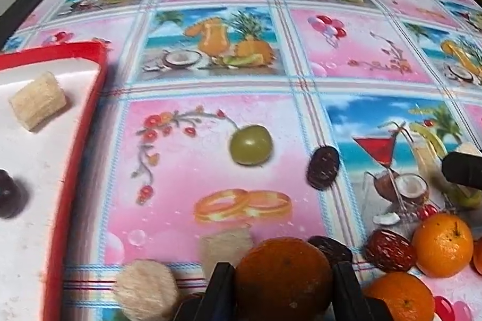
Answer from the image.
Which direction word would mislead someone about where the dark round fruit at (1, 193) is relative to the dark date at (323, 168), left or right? right
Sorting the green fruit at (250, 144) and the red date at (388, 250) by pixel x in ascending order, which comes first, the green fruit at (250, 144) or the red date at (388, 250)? the green fruit
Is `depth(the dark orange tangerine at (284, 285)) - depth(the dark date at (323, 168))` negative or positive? negative
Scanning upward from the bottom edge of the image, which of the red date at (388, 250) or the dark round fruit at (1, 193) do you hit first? the red date
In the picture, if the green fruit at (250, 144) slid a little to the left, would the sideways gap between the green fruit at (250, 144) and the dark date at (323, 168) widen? yes
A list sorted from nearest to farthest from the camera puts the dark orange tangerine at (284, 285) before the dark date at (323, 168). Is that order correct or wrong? correct
